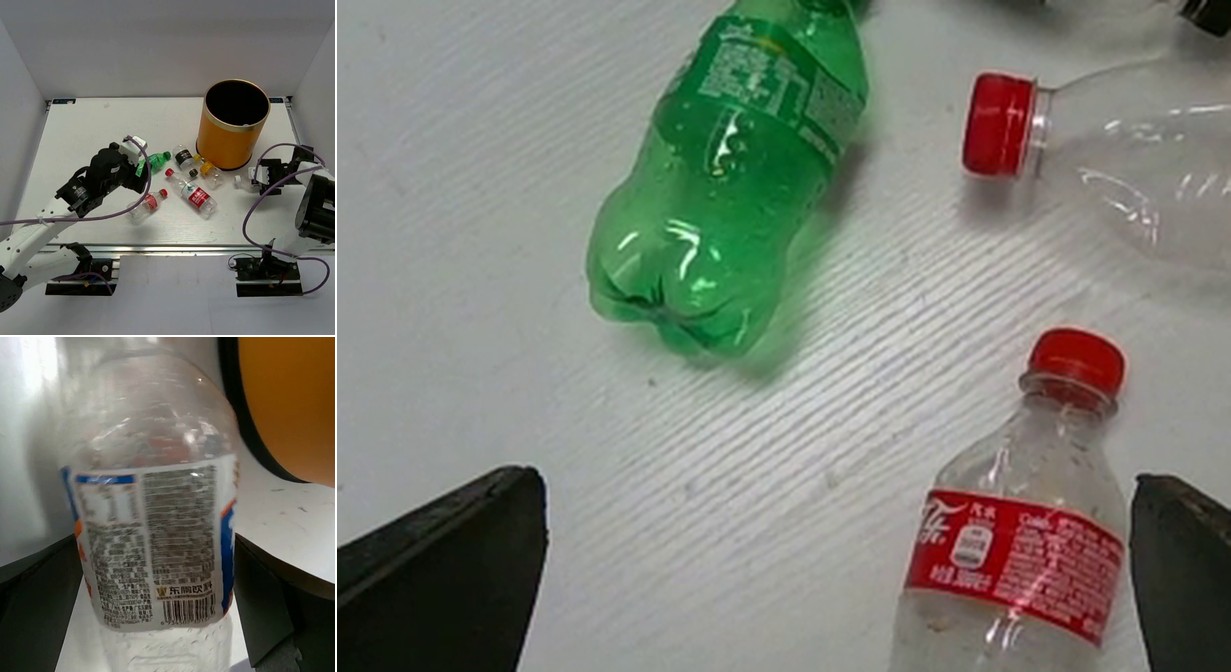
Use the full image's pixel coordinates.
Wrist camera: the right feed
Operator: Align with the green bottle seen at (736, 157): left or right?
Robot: left
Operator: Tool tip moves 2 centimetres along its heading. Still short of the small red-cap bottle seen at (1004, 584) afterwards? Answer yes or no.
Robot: yes
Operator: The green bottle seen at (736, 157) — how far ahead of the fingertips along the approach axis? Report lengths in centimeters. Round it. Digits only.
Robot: 17
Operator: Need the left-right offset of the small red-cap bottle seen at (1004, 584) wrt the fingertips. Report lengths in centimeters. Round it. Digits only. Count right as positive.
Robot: 4
